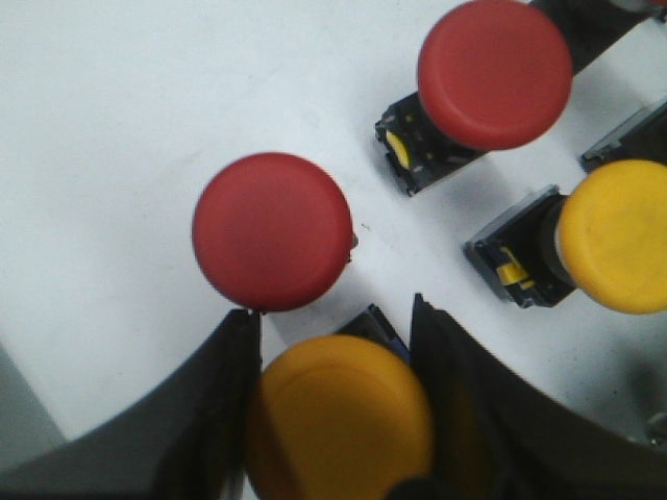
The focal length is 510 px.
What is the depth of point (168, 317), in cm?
19.3
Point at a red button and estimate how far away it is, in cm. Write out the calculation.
Location: (272, 226)
Opposite edges: (193, 232), (352, 232)
Apparent size = 352 - 193 = 159 px
Real size ≈ 3.9 cm
Depth = focal length × real size / apparent size = 510 × 3.9 / 159 = 12.5 cm
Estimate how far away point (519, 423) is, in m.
0.068
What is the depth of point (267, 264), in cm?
12.3
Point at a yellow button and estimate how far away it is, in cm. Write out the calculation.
Location: (612, 226)
Opposite edges: (612, 163), (612, 307)
Apparent size = 307 - 163 = 144 px
Real size ≈ 3.6 cm
Depth = focal length × real size / apparent size = 510 × 3.6 / 144 = 12.8 cm
